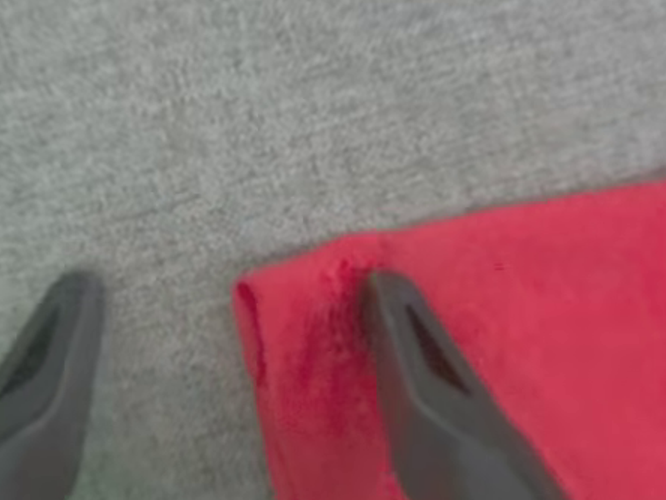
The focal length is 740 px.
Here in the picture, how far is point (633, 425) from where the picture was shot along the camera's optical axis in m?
0.106

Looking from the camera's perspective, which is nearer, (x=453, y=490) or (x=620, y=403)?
(x=453, y=490)

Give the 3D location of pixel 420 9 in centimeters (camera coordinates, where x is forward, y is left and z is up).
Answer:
(9.9, -1.1, 3.2)

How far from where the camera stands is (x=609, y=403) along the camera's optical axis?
10.6 cm

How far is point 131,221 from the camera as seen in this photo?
0.309 feet

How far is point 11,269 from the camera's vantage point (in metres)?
0.092

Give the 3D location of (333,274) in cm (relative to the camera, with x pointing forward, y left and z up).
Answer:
(9.8, 0.0, -0.3)

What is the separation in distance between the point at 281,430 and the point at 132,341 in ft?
0.075

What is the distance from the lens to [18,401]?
75 mm

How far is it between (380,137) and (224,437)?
0.148ft

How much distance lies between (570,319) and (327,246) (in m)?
0.035

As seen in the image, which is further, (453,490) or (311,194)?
(311,194)

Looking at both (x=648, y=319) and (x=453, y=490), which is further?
(x=648, y=319)

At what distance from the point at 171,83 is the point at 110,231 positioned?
21 millimetres

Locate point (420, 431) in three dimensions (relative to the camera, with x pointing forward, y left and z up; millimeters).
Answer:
(82, -9, -20)

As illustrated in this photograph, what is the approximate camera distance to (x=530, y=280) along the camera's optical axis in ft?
0.335

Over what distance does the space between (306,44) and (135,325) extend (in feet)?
0.143

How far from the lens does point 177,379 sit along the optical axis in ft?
0.314

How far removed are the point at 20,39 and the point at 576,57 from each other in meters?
0.074

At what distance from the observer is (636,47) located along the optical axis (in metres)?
0.103

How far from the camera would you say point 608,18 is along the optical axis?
0.102 metres
